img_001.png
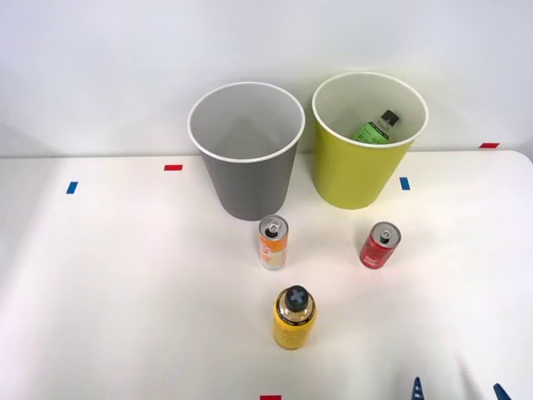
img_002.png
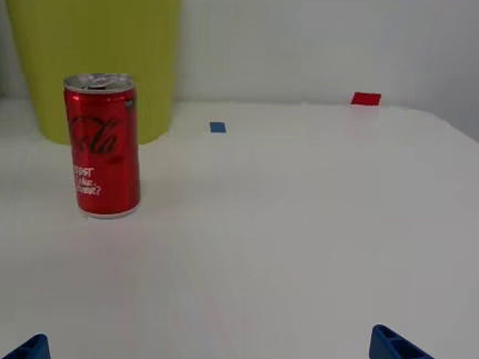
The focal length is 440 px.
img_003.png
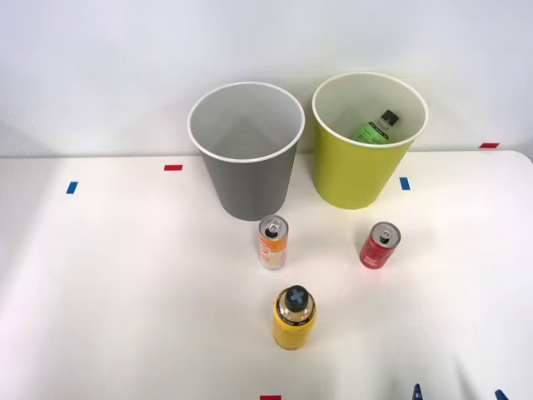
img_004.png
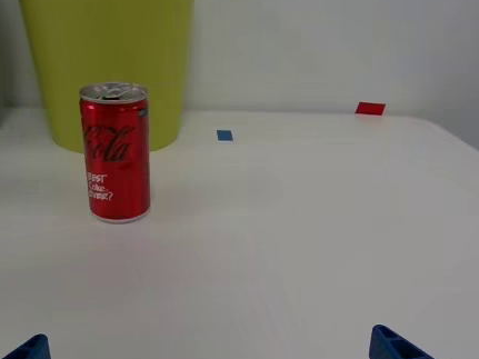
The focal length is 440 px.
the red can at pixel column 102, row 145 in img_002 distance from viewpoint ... 31.8 cm
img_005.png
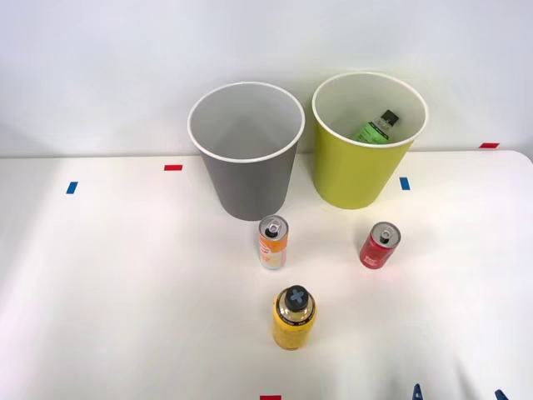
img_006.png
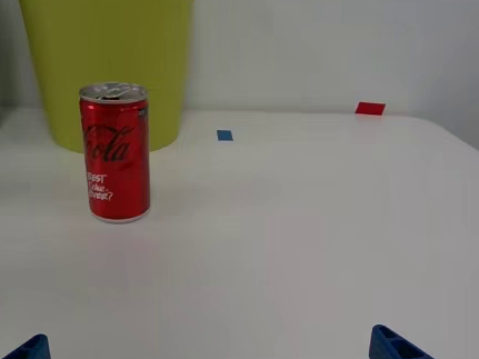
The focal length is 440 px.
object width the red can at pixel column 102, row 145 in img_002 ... 4.9 cm
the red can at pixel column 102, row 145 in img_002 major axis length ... 10.9 cm
